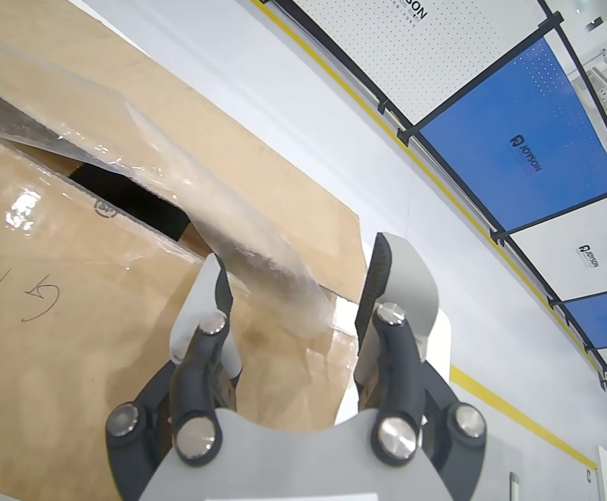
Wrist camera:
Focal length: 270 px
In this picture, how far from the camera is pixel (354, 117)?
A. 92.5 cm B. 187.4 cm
B.
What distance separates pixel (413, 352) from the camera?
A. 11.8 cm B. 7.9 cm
B.
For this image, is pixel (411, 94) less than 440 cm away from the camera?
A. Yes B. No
A.
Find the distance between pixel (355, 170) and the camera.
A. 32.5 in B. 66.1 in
B.
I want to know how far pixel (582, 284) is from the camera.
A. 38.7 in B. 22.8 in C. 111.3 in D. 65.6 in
C.
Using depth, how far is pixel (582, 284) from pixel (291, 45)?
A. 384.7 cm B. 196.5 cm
A.
